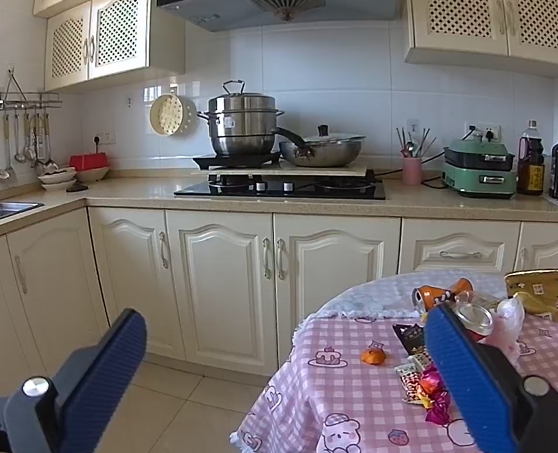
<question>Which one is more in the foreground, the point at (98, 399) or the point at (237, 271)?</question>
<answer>the point at (98, 399)</answer>
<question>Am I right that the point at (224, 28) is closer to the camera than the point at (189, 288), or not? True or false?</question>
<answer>false</answer>
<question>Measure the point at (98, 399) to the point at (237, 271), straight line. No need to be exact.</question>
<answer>~4 feet</answer>
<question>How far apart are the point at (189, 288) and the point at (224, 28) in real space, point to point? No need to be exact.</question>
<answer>~4 feet</answer>
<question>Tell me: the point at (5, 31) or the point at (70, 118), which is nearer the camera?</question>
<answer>the point at (5, 31)</answer>
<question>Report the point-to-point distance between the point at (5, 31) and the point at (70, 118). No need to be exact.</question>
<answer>~2 feet</answer>
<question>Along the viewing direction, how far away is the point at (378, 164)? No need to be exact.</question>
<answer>~5 feet</answer>
